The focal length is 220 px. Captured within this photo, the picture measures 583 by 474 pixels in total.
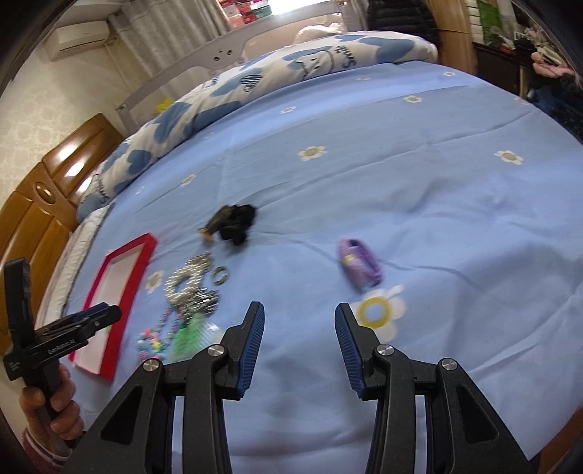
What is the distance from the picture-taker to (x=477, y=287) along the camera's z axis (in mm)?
133

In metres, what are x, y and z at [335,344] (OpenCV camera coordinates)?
(0.030, 0.072, 0.160)

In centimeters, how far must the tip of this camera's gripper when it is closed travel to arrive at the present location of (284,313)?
7.3

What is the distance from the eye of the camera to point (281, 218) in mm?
284

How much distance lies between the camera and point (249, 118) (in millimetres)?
642

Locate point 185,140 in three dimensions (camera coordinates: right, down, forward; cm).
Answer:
(-47.9, -47.6, 80.2)

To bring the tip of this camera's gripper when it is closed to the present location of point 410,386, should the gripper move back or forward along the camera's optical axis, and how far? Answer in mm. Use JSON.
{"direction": "back", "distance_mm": 73}

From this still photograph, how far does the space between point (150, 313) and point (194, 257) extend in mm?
108

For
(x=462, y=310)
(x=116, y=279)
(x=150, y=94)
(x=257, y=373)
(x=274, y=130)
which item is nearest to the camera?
(x=462, y=310)

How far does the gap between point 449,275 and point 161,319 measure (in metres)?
0.32

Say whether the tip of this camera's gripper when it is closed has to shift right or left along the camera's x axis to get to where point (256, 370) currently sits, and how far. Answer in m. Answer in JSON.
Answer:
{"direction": "left", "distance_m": 0.035}

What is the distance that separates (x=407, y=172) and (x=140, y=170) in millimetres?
1042

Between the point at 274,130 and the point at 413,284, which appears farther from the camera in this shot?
the point at 274,130

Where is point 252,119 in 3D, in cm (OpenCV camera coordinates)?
(-14.1, -41.9, 62.1)

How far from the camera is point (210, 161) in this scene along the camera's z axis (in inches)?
20.33

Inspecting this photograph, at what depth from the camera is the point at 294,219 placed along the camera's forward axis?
0.898ft

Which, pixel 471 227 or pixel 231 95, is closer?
pixel 471 227

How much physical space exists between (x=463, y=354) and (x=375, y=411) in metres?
0.07

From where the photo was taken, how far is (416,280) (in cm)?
15.7

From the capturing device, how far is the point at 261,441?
0.415 ft

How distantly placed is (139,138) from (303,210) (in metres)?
1.00

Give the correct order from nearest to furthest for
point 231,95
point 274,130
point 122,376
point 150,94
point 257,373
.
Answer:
point 257,373 < point 122,376 < point 274,130 < point 231,95 < point 150,94

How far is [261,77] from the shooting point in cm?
68.3

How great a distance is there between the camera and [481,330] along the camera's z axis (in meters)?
0.12

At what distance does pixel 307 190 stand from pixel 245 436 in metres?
0.29

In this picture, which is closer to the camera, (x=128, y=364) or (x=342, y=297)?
(x=342, y=297)

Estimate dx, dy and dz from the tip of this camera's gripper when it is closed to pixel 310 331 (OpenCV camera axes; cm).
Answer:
(1.0, 3.0, 4.7)
